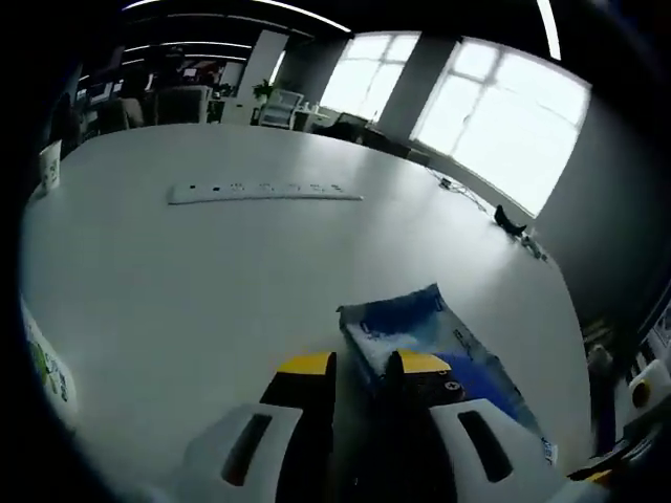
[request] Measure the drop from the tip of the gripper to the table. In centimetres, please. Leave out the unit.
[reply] 1.6
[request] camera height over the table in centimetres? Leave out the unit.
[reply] 12.3
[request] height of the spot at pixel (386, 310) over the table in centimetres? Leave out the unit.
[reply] 2.6
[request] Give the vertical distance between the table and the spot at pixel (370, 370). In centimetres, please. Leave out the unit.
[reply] 2.2
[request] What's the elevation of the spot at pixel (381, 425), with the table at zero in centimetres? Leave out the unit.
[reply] 0.0
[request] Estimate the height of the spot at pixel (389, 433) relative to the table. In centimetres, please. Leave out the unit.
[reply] 0.0
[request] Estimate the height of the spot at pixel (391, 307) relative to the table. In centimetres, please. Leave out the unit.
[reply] 2.7
